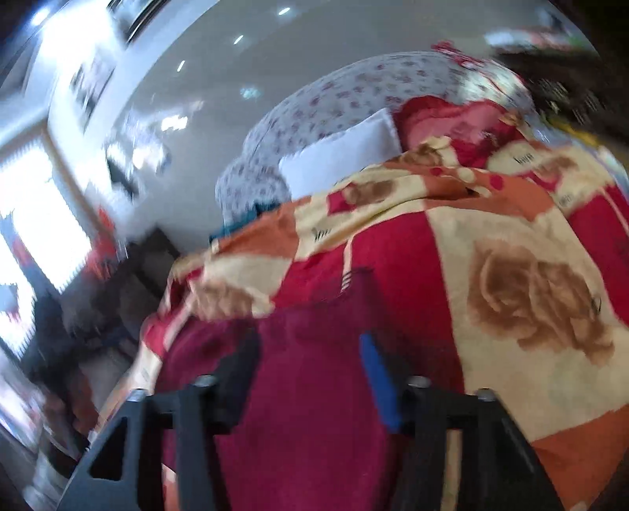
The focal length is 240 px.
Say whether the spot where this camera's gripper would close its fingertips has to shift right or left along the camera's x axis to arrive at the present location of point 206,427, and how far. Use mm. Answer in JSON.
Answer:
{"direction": "left", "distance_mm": 32}

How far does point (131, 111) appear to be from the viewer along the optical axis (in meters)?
1.000

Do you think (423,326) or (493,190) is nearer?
(423,326)

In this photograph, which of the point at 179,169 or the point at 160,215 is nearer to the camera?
the point at 179,169

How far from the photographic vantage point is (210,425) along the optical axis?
0.199ft

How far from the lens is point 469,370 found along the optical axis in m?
0.156

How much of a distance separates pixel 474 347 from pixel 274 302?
28.7 centimetres

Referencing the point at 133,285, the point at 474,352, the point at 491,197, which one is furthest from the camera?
the point at 133,285

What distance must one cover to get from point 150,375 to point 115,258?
4.932 ft

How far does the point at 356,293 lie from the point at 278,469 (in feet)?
0.677

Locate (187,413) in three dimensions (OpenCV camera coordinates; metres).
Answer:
(-0.038, 0.044, 0.058)

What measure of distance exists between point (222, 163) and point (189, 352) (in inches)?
46.27

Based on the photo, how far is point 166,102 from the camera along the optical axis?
38.05 inches

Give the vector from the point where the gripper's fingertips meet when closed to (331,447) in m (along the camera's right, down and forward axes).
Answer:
(0.016, 0.103, 0.025)

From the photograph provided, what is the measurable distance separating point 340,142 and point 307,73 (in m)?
0.530

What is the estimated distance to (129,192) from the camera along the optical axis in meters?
1.425

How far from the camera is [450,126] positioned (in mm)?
495

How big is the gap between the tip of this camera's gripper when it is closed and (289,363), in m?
0.130

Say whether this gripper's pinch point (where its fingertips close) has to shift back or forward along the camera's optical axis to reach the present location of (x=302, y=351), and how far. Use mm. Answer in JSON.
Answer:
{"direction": "forward", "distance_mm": 118}

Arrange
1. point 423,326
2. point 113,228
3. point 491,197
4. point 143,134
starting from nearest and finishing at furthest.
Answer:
point 423,326, point 491,197, point 143,134, point 113,228

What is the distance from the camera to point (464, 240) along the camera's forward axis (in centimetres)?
25.2

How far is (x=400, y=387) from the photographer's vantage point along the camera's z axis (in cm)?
7.3

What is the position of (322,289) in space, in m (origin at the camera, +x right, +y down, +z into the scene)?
(0.018, 0.026, 0.337)

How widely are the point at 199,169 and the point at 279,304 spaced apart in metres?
1.254

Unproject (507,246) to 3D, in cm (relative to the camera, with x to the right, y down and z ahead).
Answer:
(24.1, -3.0, 22.1)

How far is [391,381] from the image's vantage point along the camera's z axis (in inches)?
3.03

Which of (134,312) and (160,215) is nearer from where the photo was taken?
(160,215)
